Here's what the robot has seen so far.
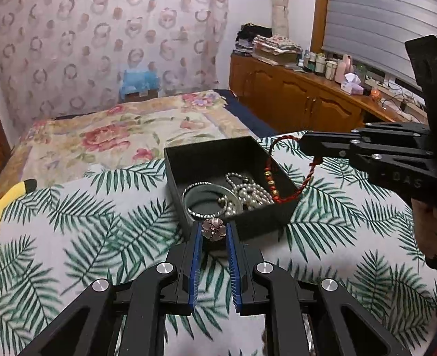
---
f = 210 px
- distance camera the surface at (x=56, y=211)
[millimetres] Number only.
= 233
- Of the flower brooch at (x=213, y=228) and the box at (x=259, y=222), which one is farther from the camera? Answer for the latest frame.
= box
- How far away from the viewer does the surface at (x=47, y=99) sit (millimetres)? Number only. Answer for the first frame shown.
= 1376
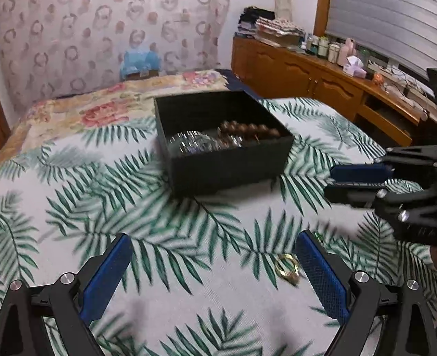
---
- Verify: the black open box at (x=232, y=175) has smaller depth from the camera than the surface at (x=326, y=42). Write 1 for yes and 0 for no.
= 1
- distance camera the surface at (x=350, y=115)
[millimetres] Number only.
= 1076
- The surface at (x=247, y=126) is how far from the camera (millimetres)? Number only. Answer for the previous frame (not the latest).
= 1106
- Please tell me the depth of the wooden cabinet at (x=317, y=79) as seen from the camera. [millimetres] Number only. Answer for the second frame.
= 1219
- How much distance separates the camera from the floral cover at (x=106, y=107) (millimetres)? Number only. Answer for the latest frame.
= 972
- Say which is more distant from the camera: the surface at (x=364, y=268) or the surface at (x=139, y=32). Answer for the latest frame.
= surface at (x=139, y=32)
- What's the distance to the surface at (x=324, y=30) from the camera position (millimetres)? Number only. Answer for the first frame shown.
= 1386
